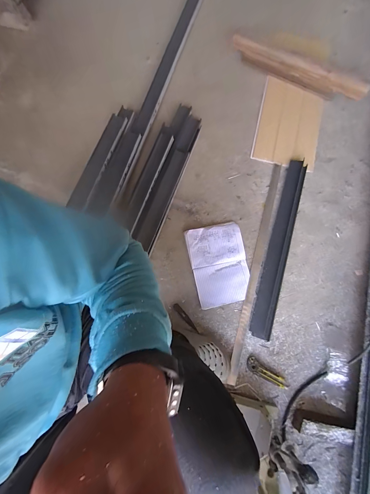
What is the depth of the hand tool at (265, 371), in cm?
74.4
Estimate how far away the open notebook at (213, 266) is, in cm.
82.2
